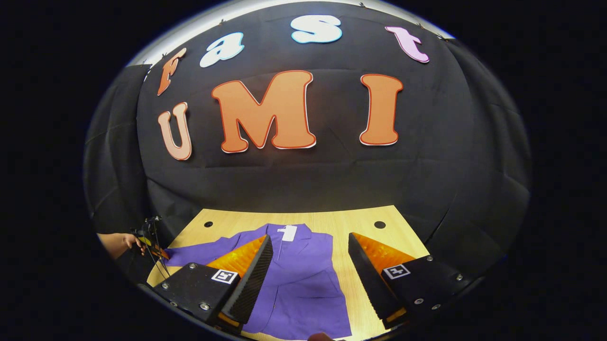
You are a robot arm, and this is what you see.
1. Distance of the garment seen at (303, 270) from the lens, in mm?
It's roughly 378 mm from the lens.
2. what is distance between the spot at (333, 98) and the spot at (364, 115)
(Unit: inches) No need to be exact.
Straight line: 5 in.
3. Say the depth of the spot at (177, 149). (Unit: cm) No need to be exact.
Approximately 50 cm.
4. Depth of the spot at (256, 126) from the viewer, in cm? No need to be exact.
The camera is 45 cm from the spot at (256, 126).
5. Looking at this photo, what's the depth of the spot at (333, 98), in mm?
It's roughly 393 mm from the lens.
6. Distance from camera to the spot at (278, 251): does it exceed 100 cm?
No
